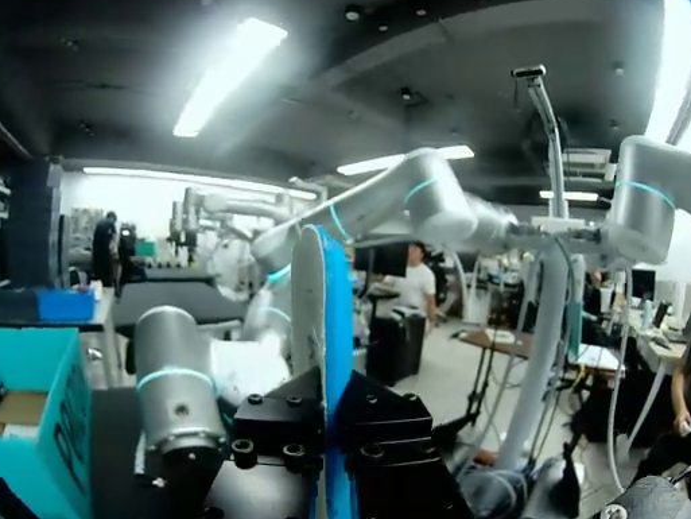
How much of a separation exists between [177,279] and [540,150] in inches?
199.58

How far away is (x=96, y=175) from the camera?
295.9 cm

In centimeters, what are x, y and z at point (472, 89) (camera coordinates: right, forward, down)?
(139.9, 248.7, -185.4)

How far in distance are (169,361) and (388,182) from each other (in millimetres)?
474

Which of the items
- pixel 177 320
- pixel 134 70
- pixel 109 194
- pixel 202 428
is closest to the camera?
pixel 202 428

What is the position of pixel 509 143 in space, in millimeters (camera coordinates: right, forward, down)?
(2456, 3480, -1731)

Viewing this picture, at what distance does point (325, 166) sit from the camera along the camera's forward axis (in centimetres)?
525.7

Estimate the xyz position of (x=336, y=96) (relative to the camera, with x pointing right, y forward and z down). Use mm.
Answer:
(-82, 2739, -1774)

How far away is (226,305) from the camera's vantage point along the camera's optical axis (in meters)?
1.504

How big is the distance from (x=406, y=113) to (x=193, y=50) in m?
2.642

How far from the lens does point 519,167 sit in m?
3.988

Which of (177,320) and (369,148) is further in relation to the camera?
(369,148)

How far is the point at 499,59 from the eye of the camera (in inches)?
73.42

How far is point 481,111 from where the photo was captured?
2.871 m

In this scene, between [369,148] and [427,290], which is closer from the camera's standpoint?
[427,290]

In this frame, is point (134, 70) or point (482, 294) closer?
point (134, 70)

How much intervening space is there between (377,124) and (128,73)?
3150mm

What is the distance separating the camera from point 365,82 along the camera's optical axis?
2732 millimetres

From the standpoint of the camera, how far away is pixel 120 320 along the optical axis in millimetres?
946

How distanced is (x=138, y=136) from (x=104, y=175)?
2.659 feet

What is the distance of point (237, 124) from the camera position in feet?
11.246

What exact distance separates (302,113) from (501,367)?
364.8 centimetres

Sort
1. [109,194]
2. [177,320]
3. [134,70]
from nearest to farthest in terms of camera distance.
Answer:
[177,320] → [134,70] → [109,194]
